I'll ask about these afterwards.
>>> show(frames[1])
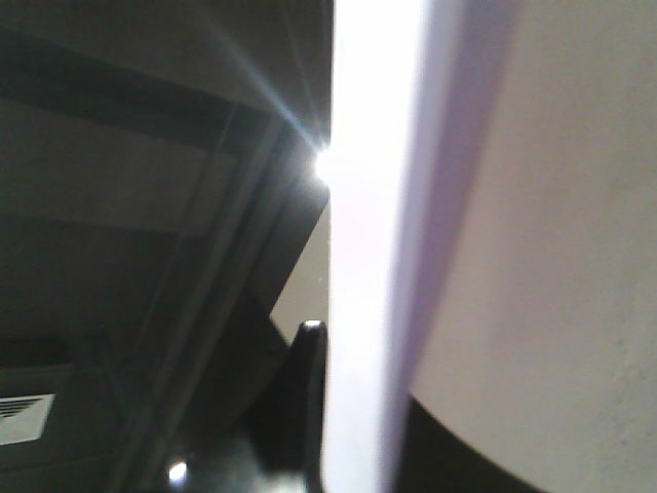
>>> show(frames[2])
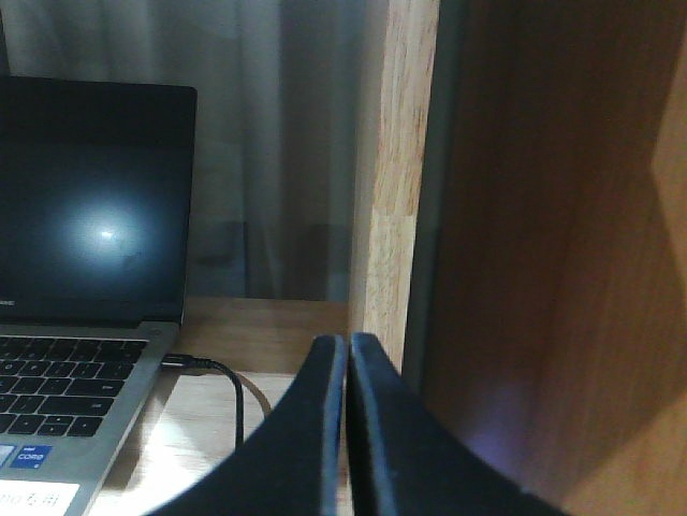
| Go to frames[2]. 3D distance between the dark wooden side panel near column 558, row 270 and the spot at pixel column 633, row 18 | 173 millimeters |
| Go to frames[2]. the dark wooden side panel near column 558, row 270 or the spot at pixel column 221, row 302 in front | the dark wooden side panel near column 558, row 270 |
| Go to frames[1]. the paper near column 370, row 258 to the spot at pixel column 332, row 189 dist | 12 millimeters |
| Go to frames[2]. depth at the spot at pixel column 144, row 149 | 488 millimeters |
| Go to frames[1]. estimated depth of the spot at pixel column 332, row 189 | 76 millimeters |
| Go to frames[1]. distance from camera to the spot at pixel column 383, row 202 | 74 millimeters |
